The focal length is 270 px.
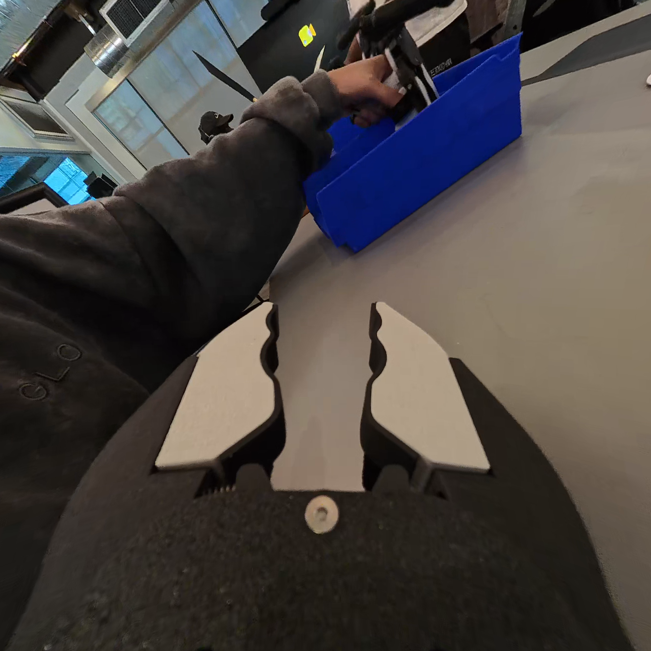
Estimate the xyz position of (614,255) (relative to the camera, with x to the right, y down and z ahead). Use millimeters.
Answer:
(187, -45, 176)

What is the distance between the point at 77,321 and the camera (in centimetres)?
32.1

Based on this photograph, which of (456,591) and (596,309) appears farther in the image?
(596,309)

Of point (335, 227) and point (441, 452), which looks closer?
point (441, 452)

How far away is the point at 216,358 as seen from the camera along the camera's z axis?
9.1 centimetres

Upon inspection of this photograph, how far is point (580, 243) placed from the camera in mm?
197

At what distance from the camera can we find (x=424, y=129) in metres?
0.328

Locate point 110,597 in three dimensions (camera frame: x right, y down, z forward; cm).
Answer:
(-3.1, 4.0, 4.0)

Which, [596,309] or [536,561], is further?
[596,309]

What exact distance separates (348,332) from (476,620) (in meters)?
0.248

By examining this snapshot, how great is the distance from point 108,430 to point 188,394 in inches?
11.35

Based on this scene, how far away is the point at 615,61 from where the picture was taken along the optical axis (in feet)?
1.166

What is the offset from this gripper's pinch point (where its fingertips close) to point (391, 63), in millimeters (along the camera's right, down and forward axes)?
(94, -360, 241)

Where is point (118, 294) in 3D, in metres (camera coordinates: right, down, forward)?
(-0.261, -0.039, 0.345)

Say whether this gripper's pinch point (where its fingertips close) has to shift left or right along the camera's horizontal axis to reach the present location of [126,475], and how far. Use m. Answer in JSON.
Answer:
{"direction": "left", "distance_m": 0.042}

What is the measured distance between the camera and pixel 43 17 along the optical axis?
2.296m

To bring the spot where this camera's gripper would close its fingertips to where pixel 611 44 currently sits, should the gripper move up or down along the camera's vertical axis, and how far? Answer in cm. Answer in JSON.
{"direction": "up", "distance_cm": 39.7}

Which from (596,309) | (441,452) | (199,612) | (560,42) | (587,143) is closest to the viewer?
(199,612)

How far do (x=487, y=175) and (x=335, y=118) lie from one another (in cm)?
25.4

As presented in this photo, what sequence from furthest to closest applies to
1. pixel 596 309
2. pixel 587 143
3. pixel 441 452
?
1. pixel 587 143
2. pixel 596 309
3. pixel 441 452

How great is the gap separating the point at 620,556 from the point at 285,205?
1.500ft

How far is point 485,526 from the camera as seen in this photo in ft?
0.158

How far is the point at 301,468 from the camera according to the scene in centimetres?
20.1

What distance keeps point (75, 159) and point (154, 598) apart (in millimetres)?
5681

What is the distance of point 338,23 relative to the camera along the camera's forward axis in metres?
2.952

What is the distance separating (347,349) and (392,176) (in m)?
0.240

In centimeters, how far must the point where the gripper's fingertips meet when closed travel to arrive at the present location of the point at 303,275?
34.1
